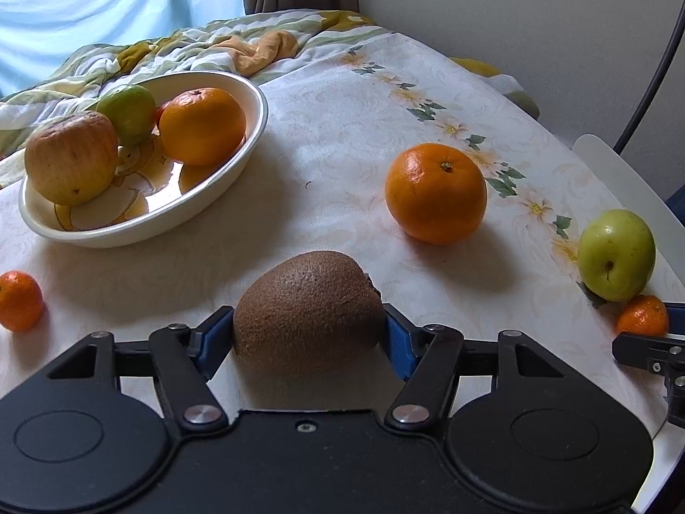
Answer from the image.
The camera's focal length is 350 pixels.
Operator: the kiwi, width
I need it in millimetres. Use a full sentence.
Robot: A grasp on the kiwi requires a jaw opening of about 55 mm.
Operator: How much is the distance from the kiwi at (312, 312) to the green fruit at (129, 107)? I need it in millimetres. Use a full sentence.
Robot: Going straight from the kiwi at (312, 312) to the green fruit at (129, 107) covers 211 mm.
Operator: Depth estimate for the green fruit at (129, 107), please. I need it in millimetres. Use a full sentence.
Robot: The picture puts the green fruit at (129, 107) at a depth of 227 mm.
